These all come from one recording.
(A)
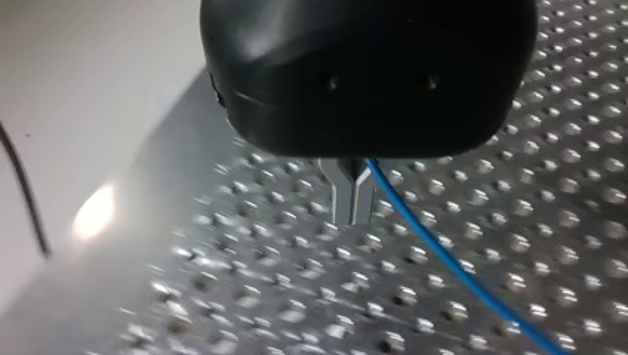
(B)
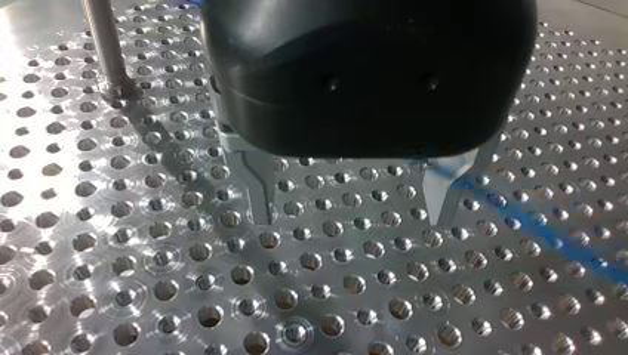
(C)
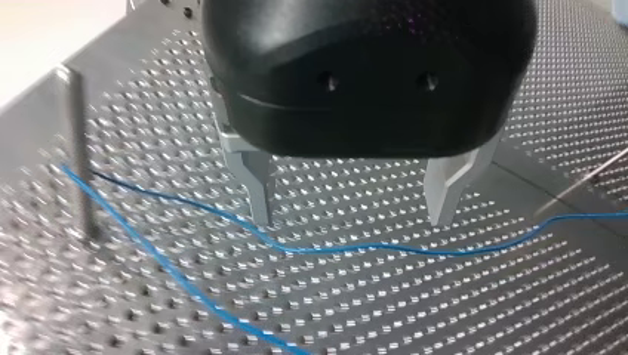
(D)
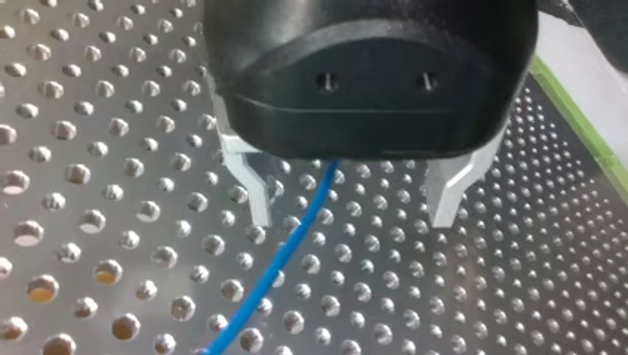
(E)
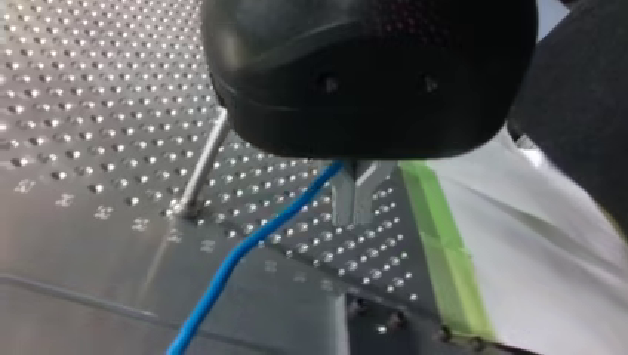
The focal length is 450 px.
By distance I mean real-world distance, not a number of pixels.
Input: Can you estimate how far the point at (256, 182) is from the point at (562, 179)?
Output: 61.9 cm
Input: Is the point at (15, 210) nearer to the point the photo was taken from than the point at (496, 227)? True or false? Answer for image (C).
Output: true
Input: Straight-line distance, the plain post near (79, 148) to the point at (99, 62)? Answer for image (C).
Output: 20.6 cm
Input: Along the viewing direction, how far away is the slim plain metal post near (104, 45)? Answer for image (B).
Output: 21.6 cm
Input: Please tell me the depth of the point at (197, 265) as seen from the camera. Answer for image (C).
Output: 35.1 cm
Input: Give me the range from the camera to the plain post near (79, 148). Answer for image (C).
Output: 25.3 cm
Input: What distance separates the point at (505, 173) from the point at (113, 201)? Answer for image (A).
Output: 19.2 cm
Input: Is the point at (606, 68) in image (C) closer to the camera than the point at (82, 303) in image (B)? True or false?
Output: false
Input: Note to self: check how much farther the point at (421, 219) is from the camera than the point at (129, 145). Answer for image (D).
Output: 6.9 cm
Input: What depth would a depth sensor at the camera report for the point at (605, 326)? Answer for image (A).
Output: 17.4 cm
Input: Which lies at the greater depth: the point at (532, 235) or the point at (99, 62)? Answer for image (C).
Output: the point at (532, 235)
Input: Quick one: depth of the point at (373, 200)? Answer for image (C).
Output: 45.5 cm
